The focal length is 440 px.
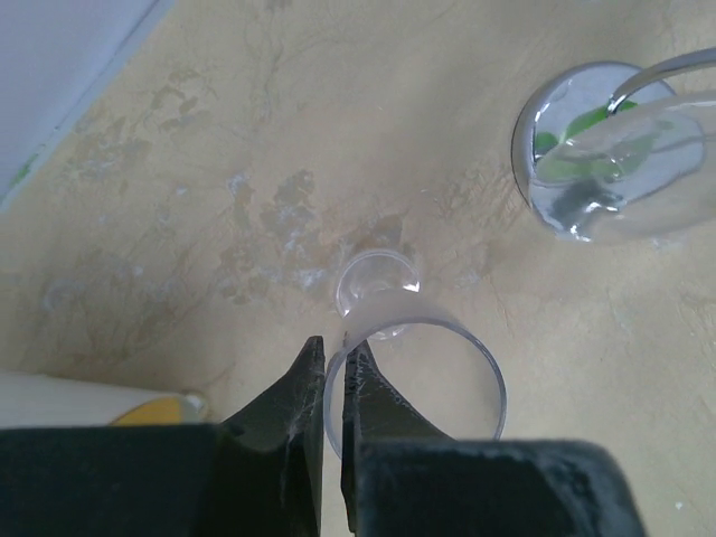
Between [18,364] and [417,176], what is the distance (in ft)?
1.24

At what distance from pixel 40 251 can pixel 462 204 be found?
363 millimetres

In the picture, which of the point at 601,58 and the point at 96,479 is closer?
the point at 96,479

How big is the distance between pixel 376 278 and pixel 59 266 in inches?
10.67

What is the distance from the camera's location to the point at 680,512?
1.195 ft

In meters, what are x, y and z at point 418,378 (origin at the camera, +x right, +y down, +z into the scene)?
(0.045, 0.086, 0.351)

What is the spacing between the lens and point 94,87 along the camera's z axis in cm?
37.0

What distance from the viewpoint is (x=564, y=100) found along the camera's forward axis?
35.1cm

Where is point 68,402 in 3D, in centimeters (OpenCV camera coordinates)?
(-15.4, 6.8, 22.4)

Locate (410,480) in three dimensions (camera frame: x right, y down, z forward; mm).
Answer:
(3, 15, 31)

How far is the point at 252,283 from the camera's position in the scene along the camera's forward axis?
0.37 meters

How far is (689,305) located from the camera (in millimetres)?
367

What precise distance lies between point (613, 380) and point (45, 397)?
40.6 cm

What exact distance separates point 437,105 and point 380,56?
0.212 feet

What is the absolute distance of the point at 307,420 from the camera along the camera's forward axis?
0.08m

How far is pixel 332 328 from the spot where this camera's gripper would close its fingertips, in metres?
0.22

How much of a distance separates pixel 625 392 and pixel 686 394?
0.05m

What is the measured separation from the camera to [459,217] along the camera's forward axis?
1.208 ft

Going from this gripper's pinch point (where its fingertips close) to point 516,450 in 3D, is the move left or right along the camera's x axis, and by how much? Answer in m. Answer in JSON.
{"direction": "right", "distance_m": 0.020}

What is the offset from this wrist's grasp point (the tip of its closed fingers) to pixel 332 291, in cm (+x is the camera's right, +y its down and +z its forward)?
(-1.8, -0.9, 21.9)

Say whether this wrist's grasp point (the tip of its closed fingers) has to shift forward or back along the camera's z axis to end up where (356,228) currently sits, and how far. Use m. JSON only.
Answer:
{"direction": "forward", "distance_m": 0.220}

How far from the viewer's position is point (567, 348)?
366 mm

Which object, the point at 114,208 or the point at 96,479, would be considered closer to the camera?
the point at 96,479

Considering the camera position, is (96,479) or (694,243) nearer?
(96,479)

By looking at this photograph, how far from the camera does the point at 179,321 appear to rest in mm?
367
